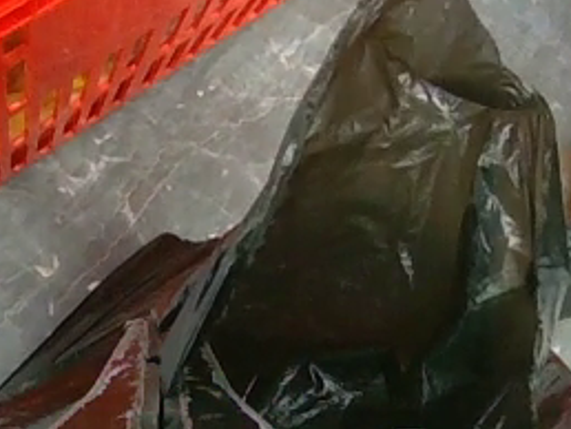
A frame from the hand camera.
Query: The surface at column 98, row 160 or the surface at column 561, row 56, which one's closer?
Result: The surface at column 98, row 160.
Query: Give the depth of the surface at column 38, row 107 relative to the camera.
Result: Approximately 32.2 cm.
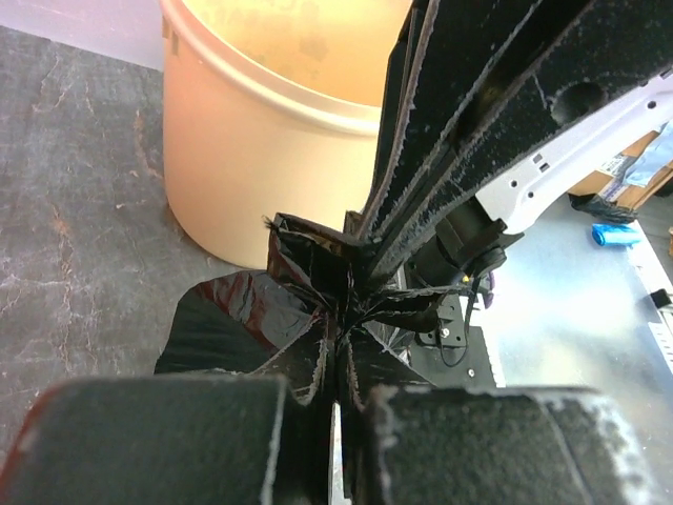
Query: The surface at column 610, row 239 or the surface at column 196, row 160, which one's closer?
Result: The surface at column 196, row 160.
Query: Give the depth of the surface at column 655, row 161 relative to the camera.
Result: Approximately 70.4 cm.
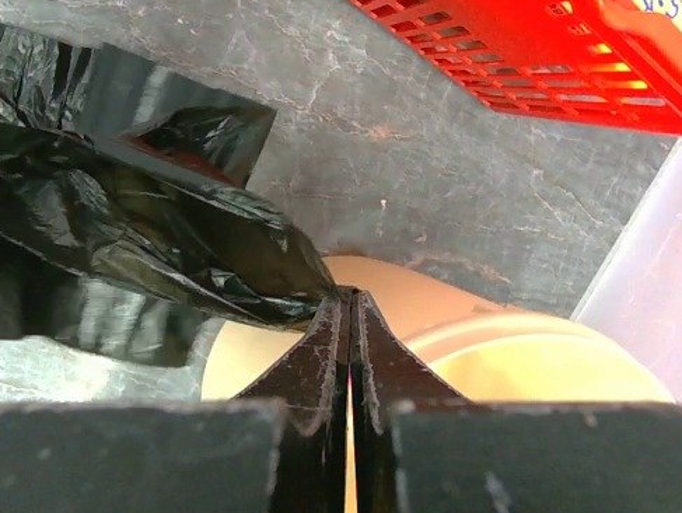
Query: The surface at column 296, row 358 or the surface at column 90, row 2, which one's closer?
Result: The surface at column 296, row 358.
Query: Give the depth of the surface at column 275, row 442 relative to the camera.
Result: Approximately 3.6 cm.
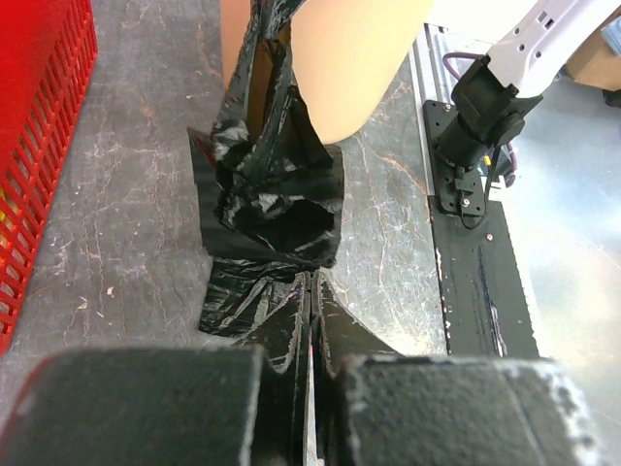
Query: The surface at column 575, row 448 or the surface at column 105, row 176, which one's closer?
Result: The surface at column 575, row 448.
Query: Give the depth of the surface at column 189, row 18 relative to the camera.
Result: Approximately 55.7 cm.
